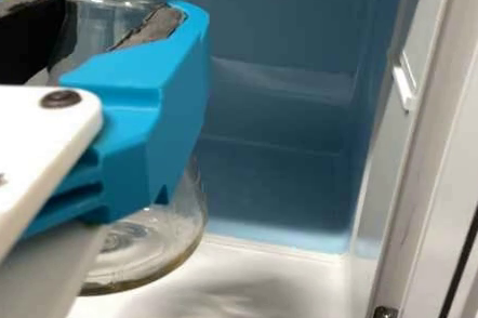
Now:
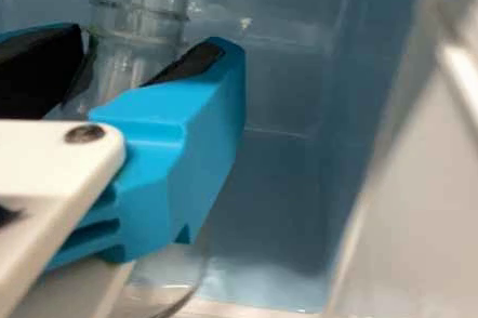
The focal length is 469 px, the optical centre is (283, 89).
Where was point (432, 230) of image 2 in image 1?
[388, 154]
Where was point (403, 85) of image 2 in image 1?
[381, 93]
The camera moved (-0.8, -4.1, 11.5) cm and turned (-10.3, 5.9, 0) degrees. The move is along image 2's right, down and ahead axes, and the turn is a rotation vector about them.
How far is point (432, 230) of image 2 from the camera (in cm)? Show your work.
Same point in image 1: (388, 154)
Lens distortion: small
Without the rotation = (388, 154) rotated by (10.3, -5.9, 0) degrees = (337, 69)
Parallax in y = 69 - 230 = -161 px
Pixels from centre = 69 - 89 = -20 px
Depth = (focal length * move down - pixels from centre * move ahead) / parallax = (469 * (-4.1) - (-20) * 11.5) / (-161) = (-1922.9 - (-230)) / (-161) = -1692.9 / (-161) = 10.5 cm
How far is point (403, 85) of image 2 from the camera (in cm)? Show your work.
Same point in image 1: (381, 93)
Lens distortion: small
Without the rotation = (381, 93) rotated by (10.3, -5.9, 0) degrees = (332, 8)
Parallax in y = 8 - 85 = -77 px
Pixels from centre = 8 - 89 = -81 px
Depth = (focal length * move down - pixels from centre * move ahead) / parallax = (469 * (-4.1) - (-81) * 11.5) / (-77) = (-1922.9 - (-931.5)) / (-77) = -991.4 / (-77) = 12.9 cm
